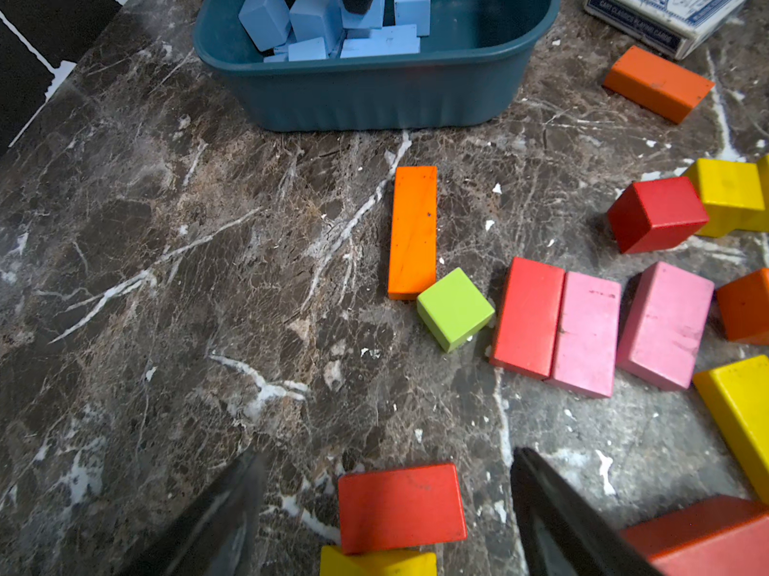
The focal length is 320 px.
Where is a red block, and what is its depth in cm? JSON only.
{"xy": [401, 509], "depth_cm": 15.5}
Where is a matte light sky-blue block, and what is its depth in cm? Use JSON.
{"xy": [276, 25], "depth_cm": 27.3}
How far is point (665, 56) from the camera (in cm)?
25.4
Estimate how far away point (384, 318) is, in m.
0.206
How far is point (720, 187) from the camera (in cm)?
17.8
